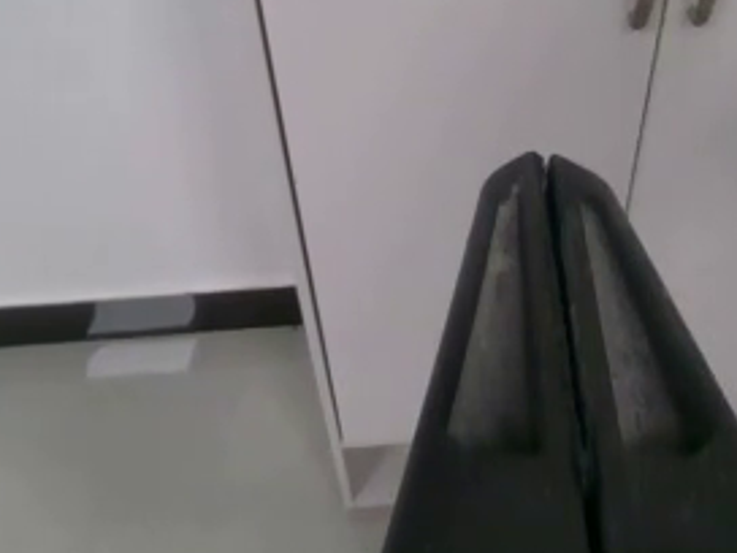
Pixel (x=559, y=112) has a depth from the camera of 22.3 inches.
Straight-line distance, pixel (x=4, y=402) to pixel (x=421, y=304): 24.9 inches.
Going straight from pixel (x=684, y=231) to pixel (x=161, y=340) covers 28.1 inches.
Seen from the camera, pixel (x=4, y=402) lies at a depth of 44.0 inches.
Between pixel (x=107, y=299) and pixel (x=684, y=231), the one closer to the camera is pixel (x=684, y=231).
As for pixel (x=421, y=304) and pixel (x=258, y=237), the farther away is pixel (x=258, y=237).
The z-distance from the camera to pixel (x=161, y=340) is 45.9 inches.
